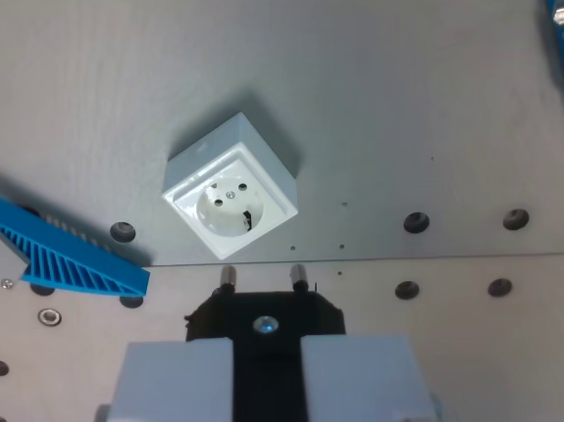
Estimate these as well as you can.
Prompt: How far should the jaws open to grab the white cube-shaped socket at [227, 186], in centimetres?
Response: 7.4 cm

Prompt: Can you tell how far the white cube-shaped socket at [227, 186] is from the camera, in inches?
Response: 14.5 in

